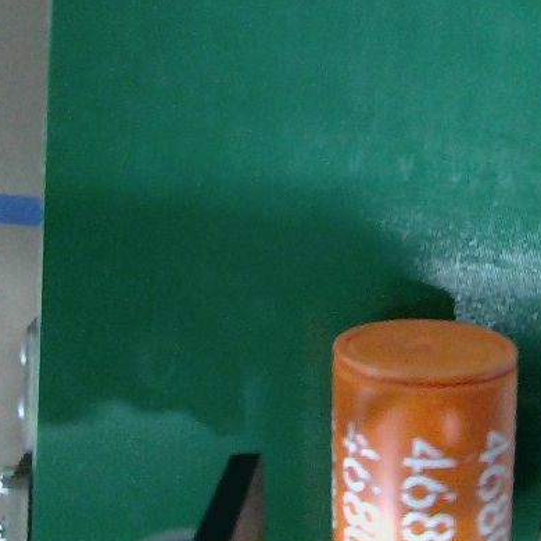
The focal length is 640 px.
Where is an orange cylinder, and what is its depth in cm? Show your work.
Location: (425, 387)
Edge pixels: (333, 447), (512, 447)
Size in the image = 512 - 333 = 179 px
Real size ≈ 4.3 cm
Distance = focal length * real size / size in the image = 640 * 4.3 / 179 = 15.4 cm
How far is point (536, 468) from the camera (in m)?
0.20
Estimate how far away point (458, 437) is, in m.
0.14
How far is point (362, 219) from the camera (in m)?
0.17
